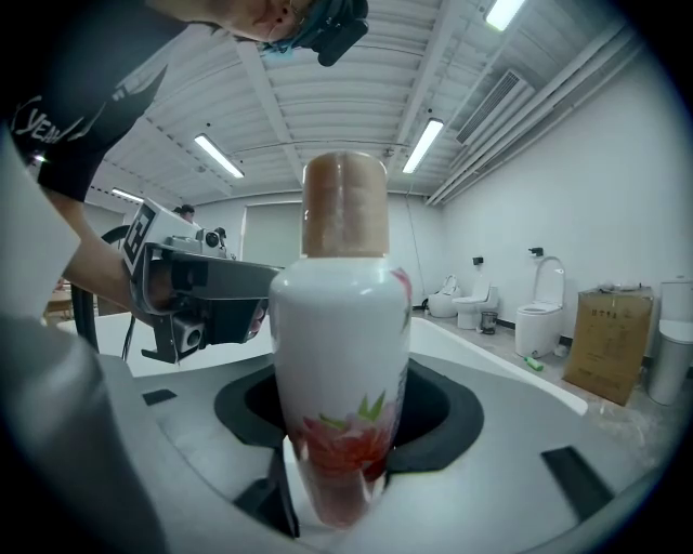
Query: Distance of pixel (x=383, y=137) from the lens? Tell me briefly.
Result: Pixel (x=383, y=137) lies at roughly 2.28 m from the camera.
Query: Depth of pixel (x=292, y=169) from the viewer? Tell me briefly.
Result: The camera sees pixel (x=292, y=169) at a depth of 3.19 m.
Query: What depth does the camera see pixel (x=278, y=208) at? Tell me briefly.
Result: The distance from the camera to pixel (x=278, y=208) is 4.06 m.
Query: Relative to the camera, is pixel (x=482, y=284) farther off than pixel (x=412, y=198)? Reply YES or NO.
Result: NO
